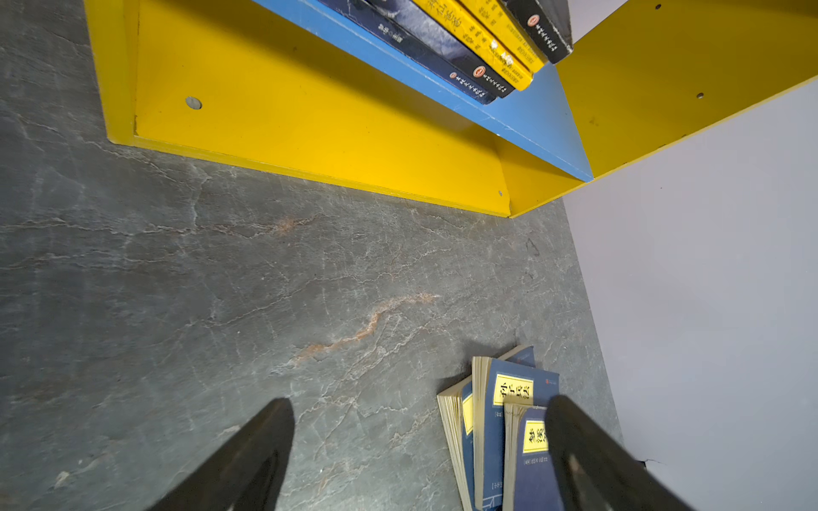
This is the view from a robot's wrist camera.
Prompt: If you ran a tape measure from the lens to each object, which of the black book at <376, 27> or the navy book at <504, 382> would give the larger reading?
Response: the navy book

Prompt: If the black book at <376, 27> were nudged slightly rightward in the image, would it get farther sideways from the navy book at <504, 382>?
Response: no

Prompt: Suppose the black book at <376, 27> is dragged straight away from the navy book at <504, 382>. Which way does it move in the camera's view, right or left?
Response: left

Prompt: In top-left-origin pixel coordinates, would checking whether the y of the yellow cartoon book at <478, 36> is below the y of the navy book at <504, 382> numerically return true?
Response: yes

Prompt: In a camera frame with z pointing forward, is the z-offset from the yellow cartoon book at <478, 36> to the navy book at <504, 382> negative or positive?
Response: positive

